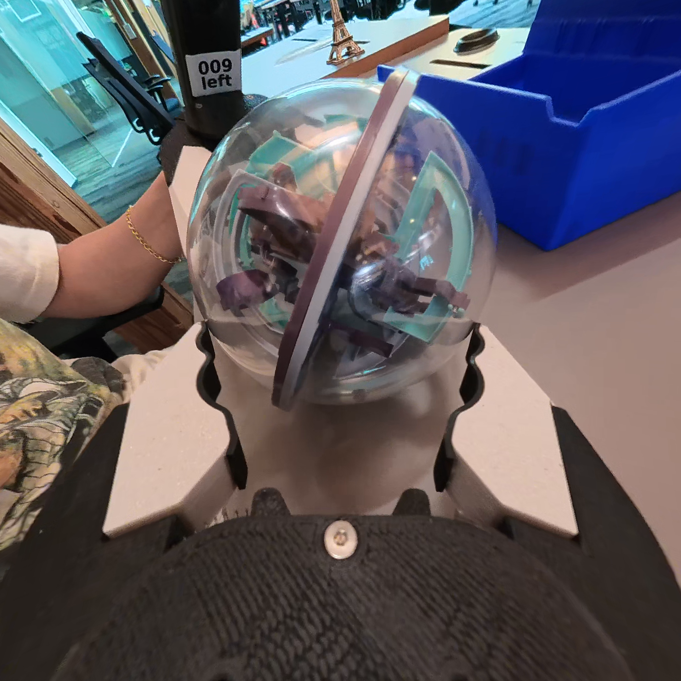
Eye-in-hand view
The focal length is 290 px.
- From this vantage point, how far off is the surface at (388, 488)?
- ~0.162 metres
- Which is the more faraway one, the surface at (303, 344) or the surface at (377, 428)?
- the surface at (377, 428)
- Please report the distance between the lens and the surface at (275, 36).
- ~4.327 metres
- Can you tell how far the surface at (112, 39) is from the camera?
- ~4.346 metres
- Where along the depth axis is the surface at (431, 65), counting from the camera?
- ~0.605 metres
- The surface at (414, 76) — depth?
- ~0.089 metres
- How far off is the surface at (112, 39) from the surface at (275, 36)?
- ~2.481 metres
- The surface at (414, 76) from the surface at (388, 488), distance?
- ~0.182 metres
